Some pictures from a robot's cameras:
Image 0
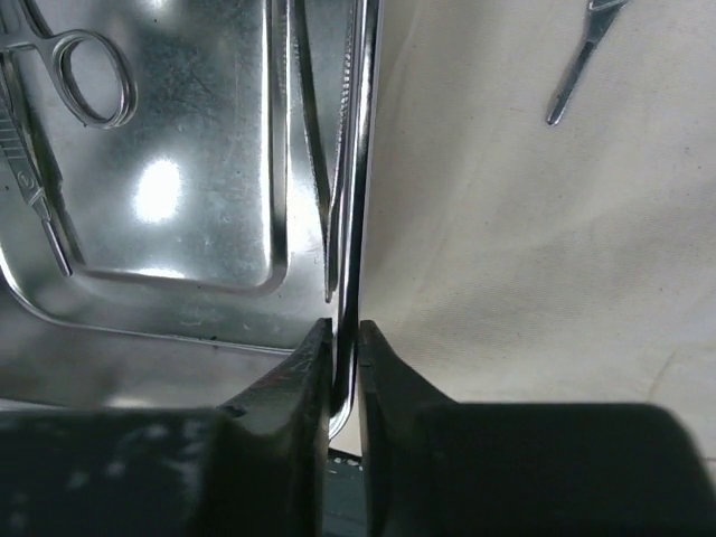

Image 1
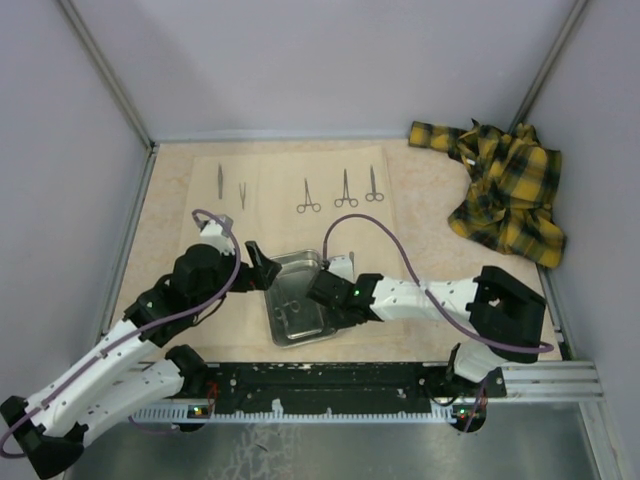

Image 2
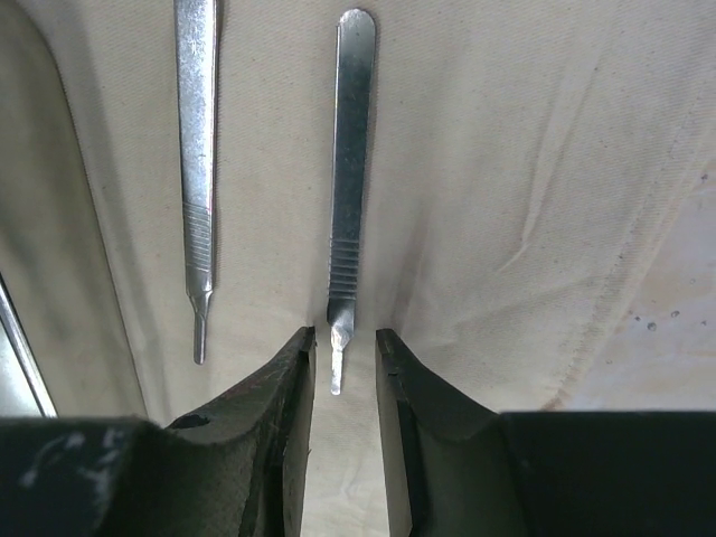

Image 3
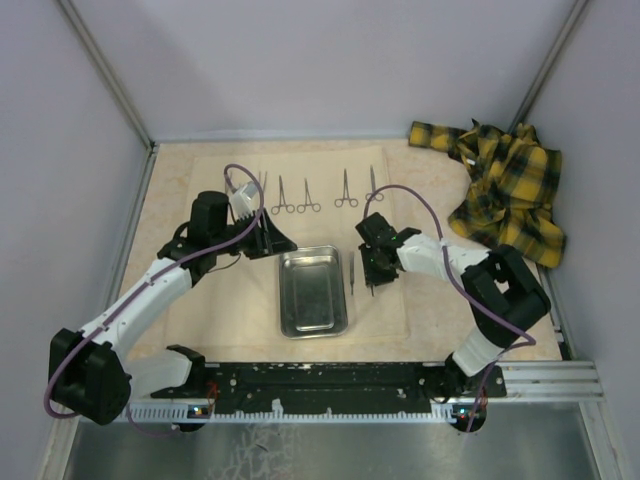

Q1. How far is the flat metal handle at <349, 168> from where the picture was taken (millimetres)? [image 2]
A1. 119 mm.

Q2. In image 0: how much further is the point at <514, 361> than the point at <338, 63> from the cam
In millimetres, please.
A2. 37 mm.

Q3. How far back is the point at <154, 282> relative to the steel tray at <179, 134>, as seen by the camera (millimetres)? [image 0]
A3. 26 mm.

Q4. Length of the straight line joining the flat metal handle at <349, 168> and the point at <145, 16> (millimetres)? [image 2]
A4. 62 mm.

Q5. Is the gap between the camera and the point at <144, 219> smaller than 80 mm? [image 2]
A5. No.

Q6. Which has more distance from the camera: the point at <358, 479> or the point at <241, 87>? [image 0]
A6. The point at <358, 479>.

